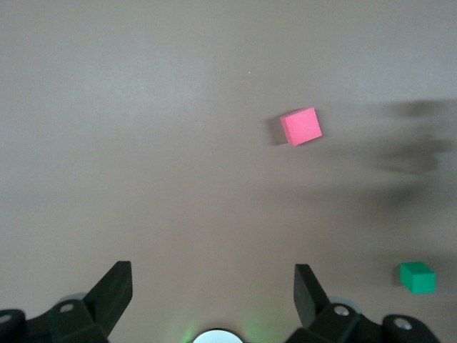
Q: Which side edge of the image is the green cube at pixel (418, 276) not nearer to than the pink cube at pixel (300, 124), left or right?
A) right
B) left
A: B
Q: A hand reaching in from which edge of the photo is more likely to knock the pink cube at pixel (300, 124), right or left?
A) right
B) left
A: A
Q: Because of the green cube at pixel (418, 276), which side of the frame is the safe lane, left or right?
A) left
B) right
A: A
